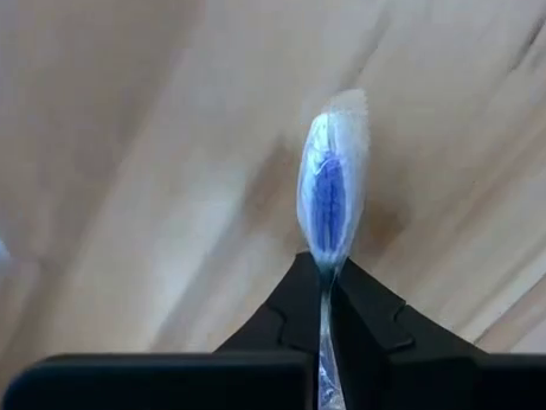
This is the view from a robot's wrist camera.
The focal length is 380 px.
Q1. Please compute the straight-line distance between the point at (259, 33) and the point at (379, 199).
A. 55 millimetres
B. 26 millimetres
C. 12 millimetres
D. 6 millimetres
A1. A

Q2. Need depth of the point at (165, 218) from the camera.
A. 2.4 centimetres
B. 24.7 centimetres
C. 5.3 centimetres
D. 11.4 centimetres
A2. D

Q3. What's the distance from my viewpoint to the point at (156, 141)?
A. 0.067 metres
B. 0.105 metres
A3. B

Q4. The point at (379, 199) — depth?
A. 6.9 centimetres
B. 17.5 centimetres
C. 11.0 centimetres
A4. C

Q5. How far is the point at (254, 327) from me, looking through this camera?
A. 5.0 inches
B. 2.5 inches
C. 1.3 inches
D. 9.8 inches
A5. B

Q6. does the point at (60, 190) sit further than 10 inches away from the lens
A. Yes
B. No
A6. B

